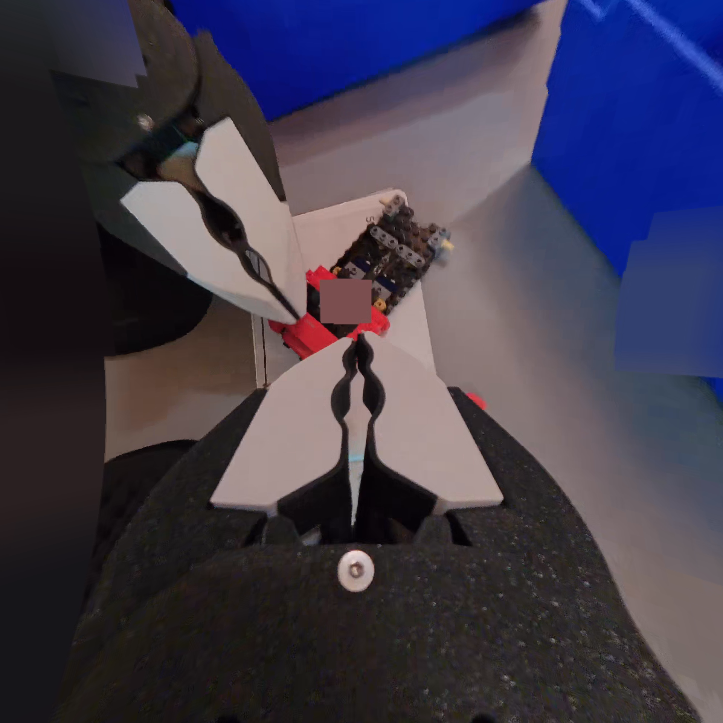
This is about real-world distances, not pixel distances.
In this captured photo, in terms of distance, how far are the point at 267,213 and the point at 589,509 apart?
0.759ft

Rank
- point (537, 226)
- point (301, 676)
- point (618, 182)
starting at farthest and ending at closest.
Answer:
1. point (537, 226)
2. point (618, 182)
3. point (301, 676)

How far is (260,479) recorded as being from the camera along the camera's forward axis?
0.068 m

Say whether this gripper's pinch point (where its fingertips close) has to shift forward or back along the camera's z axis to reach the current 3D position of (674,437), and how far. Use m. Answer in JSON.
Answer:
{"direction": "forward", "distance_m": 0.024}

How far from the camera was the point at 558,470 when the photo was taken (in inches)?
6.92

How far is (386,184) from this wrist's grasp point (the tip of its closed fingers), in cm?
15.9

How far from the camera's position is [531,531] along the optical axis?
59 mm

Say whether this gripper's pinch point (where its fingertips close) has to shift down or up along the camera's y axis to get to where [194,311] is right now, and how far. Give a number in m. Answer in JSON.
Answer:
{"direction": "up", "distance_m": 0.029}

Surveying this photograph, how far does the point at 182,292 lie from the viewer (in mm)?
236

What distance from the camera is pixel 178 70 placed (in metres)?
0.126

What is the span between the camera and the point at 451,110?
23.7cm

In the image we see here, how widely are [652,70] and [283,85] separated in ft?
0.790

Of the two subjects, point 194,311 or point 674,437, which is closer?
point 674,437

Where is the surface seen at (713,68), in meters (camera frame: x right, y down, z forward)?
(0.116, -0.097, 0.100)

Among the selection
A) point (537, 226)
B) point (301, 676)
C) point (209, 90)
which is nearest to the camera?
point (301, 676)

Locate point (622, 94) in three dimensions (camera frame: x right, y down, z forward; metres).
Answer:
(0.113, -0.116, 0.131)

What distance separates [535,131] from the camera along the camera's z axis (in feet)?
0.724

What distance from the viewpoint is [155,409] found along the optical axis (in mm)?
236

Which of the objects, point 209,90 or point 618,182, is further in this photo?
point 618,182

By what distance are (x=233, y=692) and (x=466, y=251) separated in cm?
23.0

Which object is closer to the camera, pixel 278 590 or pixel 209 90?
pixel 278 590

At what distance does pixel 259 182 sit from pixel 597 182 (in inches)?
7.12

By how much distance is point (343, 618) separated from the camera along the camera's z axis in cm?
4.4

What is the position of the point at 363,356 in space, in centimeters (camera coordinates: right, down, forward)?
(0.1, -0.2, 11.9)

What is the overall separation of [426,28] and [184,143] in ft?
0.692

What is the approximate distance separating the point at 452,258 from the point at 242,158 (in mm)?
142

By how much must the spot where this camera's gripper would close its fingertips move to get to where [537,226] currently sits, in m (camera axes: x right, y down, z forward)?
(0.121, -0.082, 0.063)
